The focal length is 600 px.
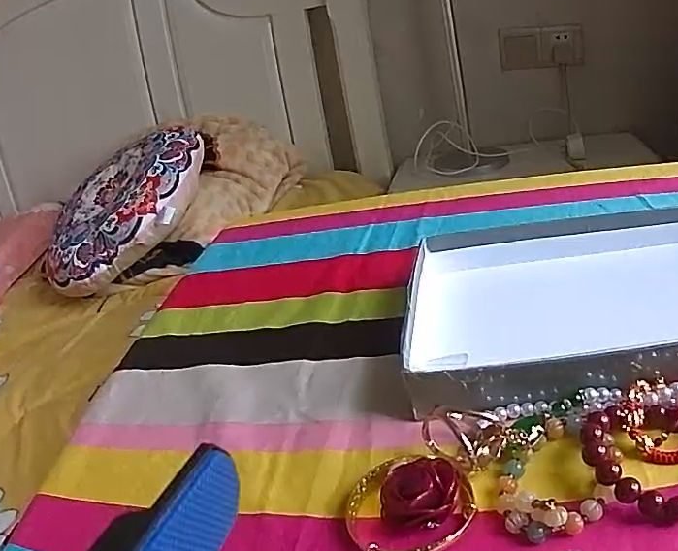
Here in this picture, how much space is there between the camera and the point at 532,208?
53.1 cm

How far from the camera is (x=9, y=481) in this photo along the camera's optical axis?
0.597 m

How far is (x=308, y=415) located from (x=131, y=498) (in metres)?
0.119

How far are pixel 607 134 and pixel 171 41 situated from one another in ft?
3.218

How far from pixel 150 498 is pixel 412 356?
0.172m

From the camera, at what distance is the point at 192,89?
1.277 m

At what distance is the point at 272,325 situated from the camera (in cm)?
45.1

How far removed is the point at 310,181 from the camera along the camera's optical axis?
121.8 centimetres

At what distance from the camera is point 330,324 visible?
0.432m

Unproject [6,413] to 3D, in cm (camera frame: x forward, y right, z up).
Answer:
(73.4, -48.0, -18.4)

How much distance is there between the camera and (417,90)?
4.001ft

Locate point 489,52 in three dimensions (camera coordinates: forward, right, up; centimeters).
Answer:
(115.3, 29.5, 46.4)

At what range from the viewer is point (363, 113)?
47.98 inches

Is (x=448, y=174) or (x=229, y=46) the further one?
(x=229, y=46)

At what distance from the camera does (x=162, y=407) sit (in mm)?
390

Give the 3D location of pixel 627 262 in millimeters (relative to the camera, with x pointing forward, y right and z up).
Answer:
(399, 208, 10)

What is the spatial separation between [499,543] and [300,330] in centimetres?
23.8

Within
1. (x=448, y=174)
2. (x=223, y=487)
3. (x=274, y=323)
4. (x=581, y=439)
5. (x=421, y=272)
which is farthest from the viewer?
(x=448, y=174)

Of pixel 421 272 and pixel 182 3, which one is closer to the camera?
pixel 421 272

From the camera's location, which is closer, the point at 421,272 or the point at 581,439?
the point at 581,439

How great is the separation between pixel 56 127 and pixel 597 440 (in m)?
1.496

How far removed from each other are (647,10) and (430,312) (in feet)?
3.370

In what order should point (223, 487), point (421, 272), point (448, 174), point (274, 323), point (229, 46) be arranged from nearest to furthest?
point (223, 487) < point (421, 272) < point (274, 323) < point (448, 174) < point (229, 46)
